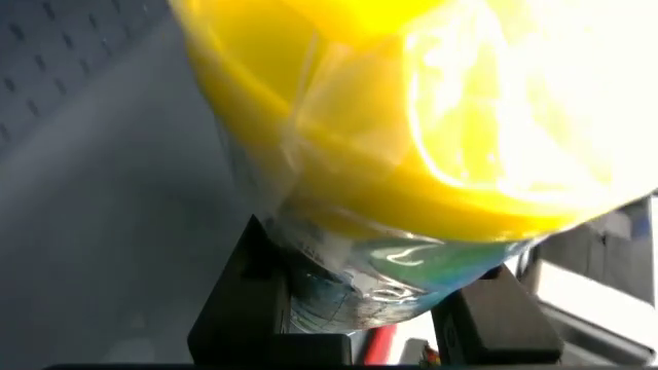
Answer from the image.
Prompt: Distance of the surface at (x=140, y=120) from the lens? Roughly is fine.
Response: That's 27 cm.

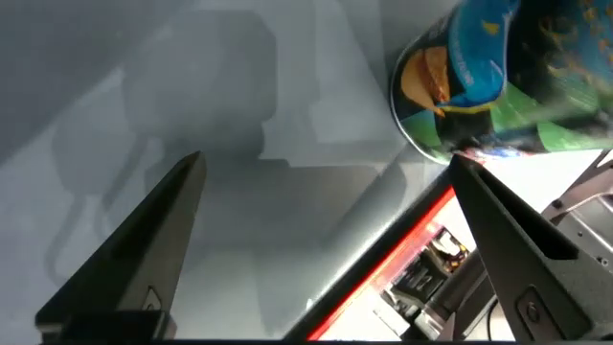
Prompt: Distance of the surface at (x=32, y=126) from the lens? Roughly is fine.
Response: That's 13 cm.

